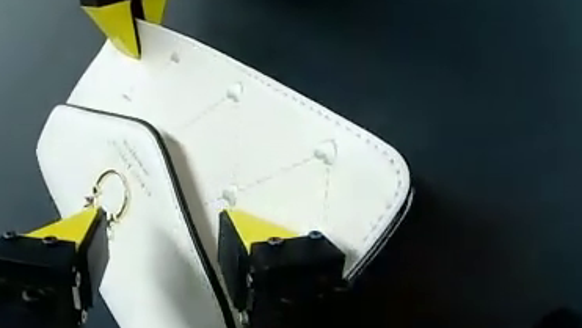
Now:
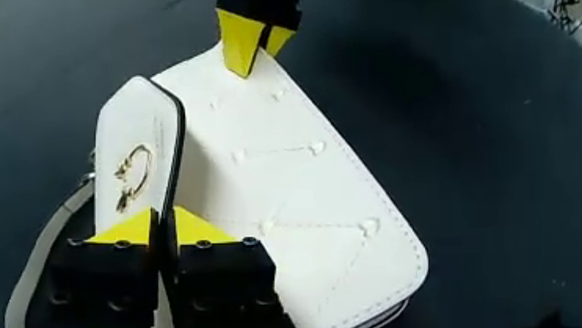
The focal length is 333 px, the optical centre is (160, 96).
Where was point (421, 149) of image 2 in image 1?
[366, 60]
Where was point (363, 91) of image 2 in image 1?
[281, 17]
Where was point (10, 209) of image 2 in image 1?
hidden
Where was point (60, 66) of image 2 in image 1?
[17, 107]
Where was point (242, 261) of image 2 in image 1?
on the gripper
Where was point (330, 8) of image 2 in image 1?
out of view
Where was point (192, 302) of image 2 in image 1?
on the gripper
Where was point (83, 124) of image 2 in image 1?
hidden
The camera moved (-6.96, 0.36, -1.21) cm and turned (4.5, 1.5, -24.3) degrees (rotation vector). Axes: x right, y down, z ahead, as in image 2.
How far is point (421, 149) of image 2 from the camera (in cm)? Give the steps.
Match in image 1: (366, 60)
Lens distortion: too large to triangulate
Depth: about 16.8 cm
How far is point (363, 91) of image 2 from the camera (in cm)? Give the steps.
Match in image 1: (281, 17)
Lens distortion: too large to triangulate
Depth: about 22.0 cm
